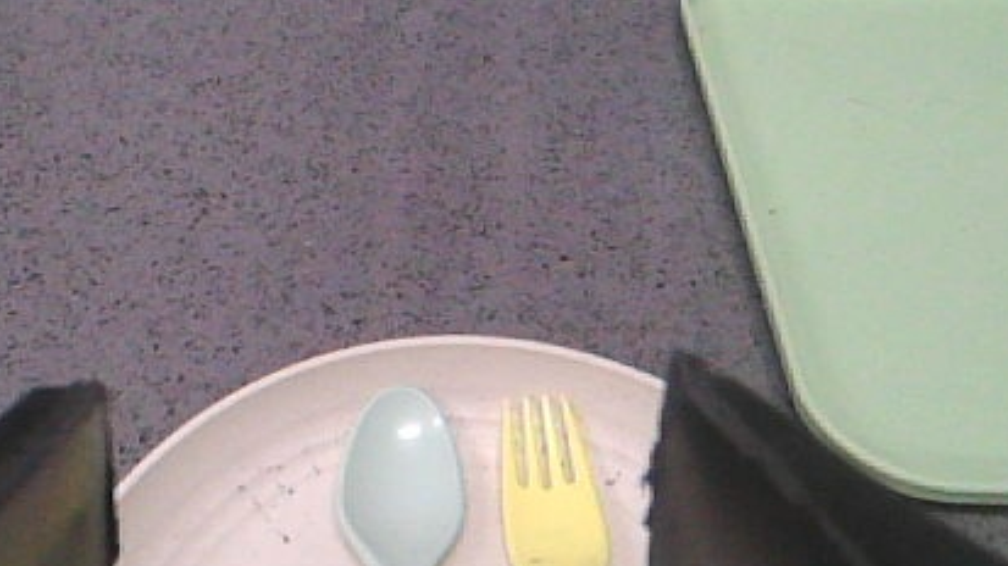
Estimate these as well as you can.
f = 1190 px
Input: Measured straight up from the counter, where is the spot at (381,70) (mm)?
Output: 0mm
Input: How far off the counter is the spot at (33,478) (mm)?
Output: 198mm
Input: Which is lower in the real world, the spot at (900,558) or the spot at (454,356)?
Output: the spot at (454,356)
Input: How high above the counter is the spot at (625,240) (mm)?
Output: 0mm
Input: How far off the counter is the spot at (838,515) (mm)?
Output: 203mm
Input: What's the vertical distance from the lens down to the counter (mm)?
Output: 277mm
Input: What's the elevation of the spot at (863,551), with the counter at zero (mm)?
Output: 206mm
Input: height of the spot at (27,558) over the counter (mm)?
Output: 195mm
